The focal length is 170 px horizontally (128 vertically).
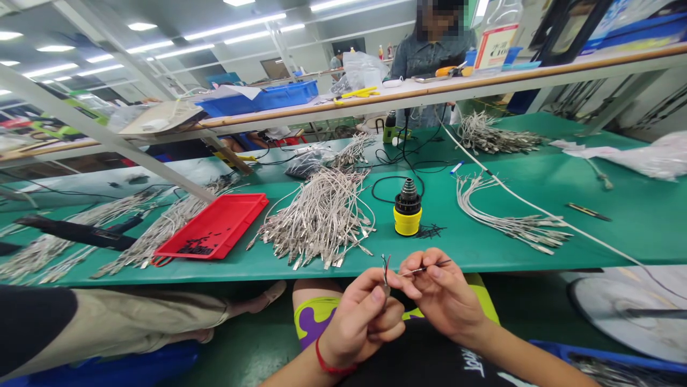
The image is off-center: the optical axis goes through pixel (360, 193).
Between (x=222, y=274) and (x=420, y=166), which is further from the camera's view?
(x=420, y=166)

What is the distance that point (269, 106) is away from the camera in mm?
531

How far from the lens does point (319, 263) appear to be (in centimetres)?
52.8

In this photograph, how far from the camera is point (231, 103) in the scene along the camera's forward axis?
0.51m

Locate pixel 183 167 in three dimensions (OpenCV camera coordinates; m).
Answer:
(-1.372, -0.266, 1.304)

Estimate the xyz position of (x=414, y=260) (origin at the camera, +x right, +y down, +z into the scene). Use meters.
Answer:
(0.065, 0.108, 0.205)

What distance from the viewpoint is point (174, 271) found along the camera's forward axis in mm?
598

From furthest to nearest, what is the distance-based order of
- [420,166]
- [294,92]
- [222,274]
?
[420,166] → [222,274] → [294,92]

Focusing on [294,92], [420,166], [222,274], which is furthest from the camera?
[420,166]

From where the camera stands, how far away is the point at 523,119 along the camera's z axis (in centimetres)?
108.4

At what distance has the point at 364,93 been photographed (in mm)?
471

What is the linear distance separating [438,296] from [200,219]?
0.99 meters

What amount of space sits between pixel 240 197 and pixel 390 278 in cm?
87.2

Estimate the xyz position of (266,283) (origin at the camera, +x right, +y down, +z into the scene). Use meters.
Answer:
(-0.605, 0.767, 1.081)

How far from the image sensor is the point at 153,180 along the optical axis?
135.1 cm

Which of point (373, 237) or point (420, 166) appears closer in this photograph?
point (373, 237)

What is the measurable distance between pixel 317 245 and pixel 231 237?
0.35 metres

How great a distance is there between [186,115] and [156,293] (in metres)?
1.05

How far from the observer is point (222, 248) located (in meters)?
0.59

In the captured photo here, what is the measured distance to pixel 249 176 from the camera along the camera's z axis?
1056 mm

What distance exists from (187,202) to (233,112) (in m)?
0.73

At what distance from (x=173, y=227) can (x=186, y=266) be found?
28.6cm
